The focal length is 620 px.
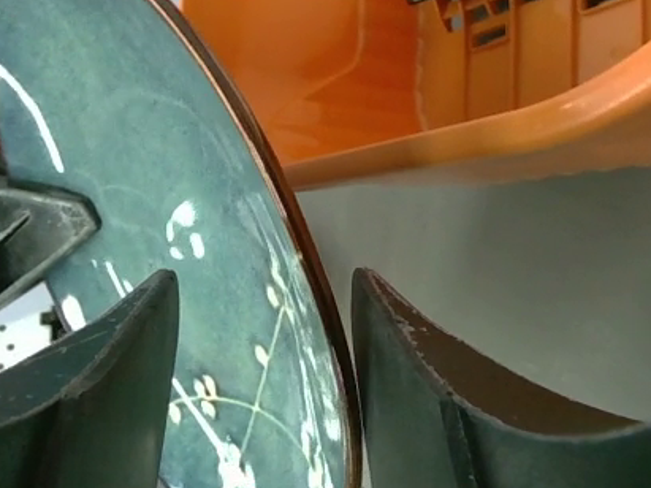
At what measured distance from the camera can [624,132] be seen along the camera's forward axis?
130mm

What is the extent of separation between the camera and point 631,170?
285 millimetres

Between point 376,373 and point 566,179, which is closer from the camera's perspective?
point 376,373

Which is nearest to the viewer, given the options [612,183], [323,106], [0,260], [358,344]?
[358,344]

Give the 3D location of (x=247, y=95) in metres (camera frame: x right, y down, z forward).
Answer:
(-0.039, -0.074, 0.304)

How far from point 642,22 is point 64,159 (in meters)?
0.237

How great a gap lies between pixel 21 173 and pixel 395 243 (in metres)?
0.240

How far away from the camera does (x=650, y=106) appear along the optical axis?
11.2cm

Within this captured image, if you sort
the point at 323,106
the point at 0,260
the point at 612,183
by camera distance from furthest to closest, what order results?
the point at 323,106, the point at 612,183, the point at 0,260

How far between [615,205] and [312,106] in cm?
15.1

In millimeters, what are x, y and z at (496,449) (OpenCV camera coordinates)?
(15, 18, 56)

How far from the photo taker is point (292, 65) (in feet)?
1.039

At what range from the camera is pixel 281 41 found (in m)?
0.314

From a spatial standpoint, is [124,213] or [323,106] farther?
[323,106]

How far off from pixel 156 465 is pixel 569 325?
24.4 cm

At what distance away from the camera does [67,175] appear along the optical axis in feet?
0.750

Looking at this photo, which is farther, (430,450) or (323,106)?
(323,106)

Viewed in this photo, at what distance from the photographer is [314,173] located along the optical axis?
19.9 centimetres

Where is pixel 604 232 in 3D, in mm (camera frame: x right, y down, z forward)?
(128, -6, 296)

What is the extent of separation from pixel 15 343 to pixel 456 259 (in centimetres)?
41.2

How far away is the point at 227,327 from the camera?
0.182 m

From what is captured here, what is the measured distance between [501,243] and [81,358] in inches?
11.24

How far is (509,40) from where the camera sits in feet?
1.021
